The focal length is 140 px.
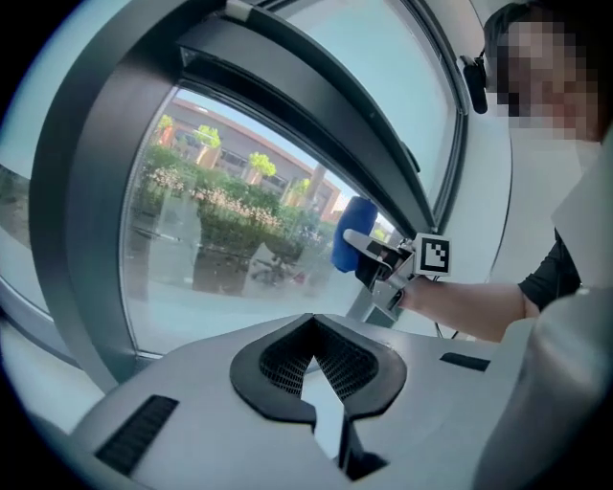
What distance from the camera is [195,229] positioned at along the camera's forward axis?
224 mm

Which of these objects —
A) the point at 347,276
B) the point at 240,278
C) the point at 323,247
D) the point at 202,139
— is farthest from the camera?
the point at 347,276

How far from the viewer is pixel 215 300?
29.9 centimetres

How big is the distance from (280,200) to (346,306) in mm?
545

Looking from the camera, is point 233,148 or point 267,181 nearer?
point 233,148

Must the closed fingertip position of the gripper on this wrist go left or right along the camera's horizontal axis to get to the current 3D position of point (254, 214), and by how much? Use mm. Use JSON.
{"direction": "left", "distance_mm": 121}

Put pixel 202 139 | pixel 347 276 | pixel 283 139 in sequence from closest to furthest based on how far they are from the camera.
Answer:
pixel 202 139 → pixel 283 139 → pixel 347 276

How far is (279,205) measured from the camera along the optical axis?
29.2 cm

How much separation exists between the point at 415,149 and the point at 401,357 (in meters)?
0.55

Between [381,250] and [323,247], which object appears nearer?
[381,250]

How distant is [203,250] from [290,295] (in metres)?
0.27

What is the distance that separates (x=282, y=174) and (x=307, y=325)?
0.27 metres

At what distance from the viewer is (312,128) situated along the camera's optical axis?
0.18 metres

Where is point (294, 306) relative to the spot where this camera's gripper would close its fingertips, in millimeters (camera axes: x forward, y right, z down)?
(334, -61, 152)

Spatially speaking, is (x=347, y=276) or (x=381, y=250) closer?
(x=381, y=250)

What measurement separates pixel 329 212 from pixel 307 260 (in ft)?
0.46

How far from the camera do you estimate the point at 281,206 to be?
0.967ft

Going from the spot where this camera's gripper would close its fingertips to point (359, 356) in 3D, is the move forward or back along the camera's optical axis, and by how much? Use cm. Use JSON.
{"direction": "back", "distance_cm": 4.9}

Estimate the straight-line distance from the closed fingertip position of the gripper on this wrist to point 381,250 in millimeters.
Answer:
167

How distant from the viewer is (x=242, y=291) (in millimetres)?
329

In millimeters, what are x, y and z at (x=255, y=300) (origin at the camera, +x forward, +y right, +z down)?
(359, -150, 152)

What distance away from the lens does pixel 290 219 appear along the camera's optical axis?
0.32 meters

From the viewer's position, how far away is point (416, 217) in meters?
0.41

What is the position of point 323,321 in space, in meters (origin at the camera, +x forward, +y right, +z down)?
(0.095, 0.009, 0.055)

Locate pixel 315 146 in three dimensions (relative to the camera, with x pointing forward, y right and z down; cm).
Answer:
(23.1, 0.8, -17.3)

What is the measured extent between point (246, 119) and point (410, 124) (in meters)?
0.45

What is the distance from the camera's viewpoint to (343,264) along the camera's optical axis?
268 millimetres
